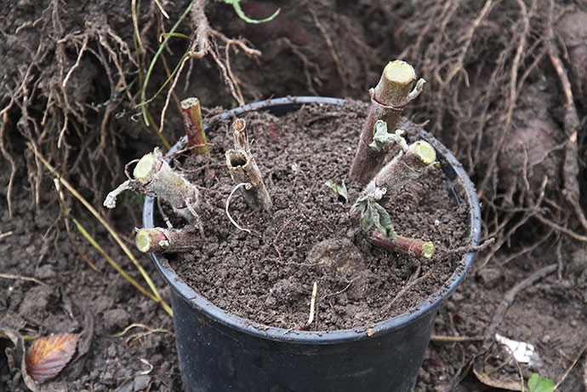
Tell me how far into the scene the plastic pot rim sits, measured from the camera. Measure in metres.
Around 0.476 meters
What's the range from the camera to the spot at pixel <254, 258>, in metres?
Around 0.515 meters
Compute the depth of the green leaf located at <386, 136> in camera coordinates. Measure in metres.
Around 0.478 meters
For the spot at pixel <410, 7> and the brown fallen leaf located at <50, 355>, how much farther from the camera is the first, in metres?
Around 0.178 meters
How far does the camera sit from the pruned plant stem located at <385, 112>, in metres?
Around 0.503 meters
Find the difference in distance from the camera, the spot at pixel <560, 298> versus the spot at pixel <384, 271>. Measure in metres.
Around 0.155 meters
Please tell me the depth of the small green leaf located at <376, 218> as seen from the camera. Measure in metres.
Around 0.483 meters
